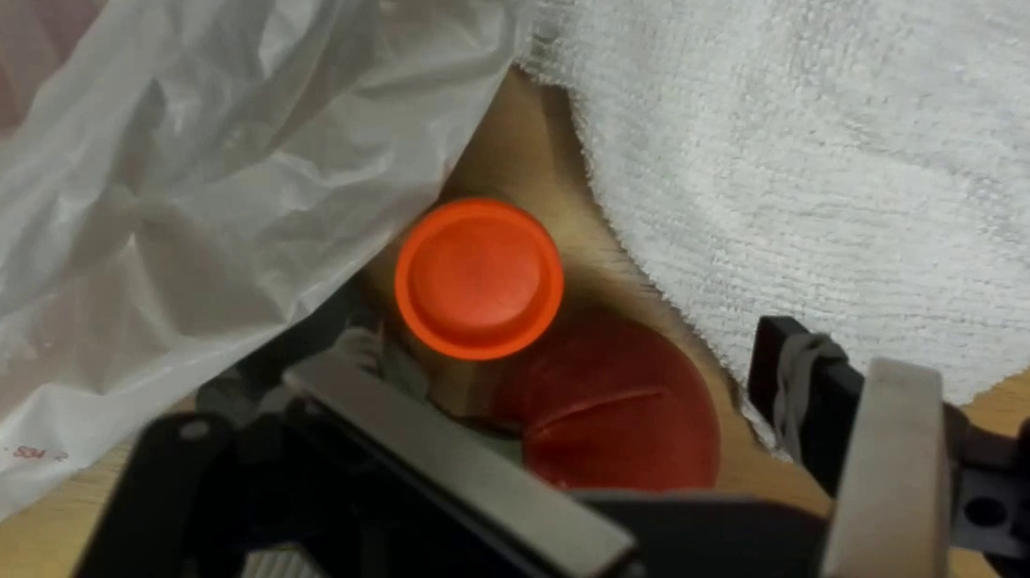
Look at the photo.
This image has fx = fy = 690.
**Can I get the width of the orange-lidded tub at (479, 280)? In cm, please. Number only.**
4.9

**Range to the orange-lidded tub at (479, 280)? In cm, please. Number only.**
20.6

